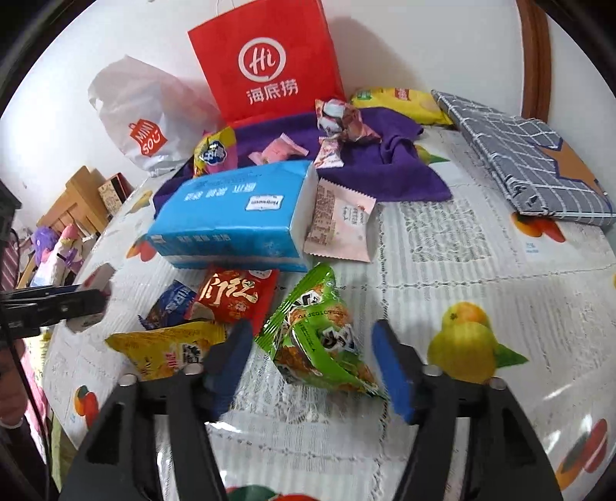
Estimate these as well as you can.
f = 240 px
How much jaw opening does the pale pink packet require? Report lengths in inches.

1.7

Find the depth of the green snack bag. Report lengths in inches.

4.1

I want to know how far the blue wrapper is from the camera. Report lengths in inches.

6.9

